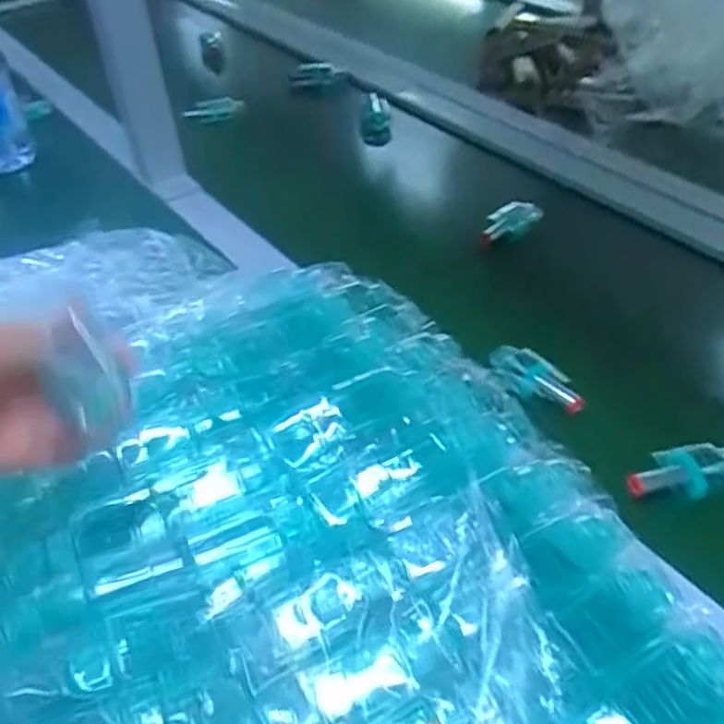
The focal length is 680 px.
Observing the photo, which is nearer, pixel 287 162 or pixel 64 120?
pixel 64 120

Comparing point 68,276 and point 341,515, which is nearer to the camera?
point 341,515

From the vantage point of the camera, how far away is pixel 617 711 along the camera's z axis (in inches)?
12.66

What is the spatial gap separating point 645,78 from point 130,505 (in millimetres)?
727

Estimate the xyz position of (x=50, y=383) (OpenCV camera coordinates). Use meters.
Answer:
(-0.144, 0.010, 0.314)

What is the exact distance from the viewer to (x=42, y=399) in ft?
1.035

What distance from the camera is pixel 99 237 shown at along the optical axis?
48.2cm

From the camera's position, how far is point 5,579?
0.340 m

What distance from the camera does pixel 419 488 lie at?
384 millimetres

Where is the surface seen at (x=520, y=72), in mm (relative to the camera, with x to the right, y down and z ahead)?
(212, -388, 913)

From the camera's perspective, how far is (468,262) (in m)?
1.223

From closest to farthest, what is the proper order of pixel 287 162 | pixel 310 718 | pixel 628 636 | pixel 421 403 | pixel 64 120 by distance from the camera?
pixel 310 718, pixel 628 636, pixel 421 403, pixel 64 120, pixel 287 162

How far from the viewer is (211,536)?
0.354 m

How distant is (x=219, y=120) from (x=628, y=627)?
85.2cm

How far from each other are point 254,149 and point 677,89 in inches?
24.18

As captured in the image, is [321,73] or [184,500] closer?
[184,500]

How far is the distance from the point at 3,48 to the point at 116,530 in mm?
879

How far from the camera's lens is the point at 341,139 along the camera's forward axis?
1.099 meters

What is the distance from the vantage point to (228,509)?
367 mm

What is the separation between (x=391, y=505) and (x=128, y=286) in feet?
0.730

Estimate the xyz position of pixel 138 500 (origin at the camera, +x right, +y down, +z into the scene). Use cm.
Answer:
(-12.4, 7.6, 37.6)

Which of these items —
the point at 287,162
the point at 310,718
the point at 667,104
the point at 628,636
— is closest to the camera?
the point at 310,718

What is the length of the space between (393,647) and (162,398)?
8.08 inches
